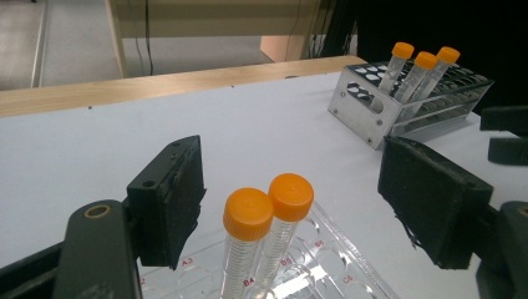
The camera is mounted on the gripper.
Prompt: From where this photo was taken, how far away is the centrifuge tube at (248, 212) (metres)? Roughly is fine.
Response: 0.11 m

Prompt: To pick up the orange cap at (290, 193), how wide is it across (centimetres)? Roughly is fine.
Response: 2 cm

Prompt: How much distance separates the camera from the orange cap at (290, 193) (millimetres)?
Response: 122 mm

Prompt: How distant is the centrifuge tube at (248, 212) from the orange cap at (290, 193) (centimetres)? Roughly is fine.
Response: 2 cm

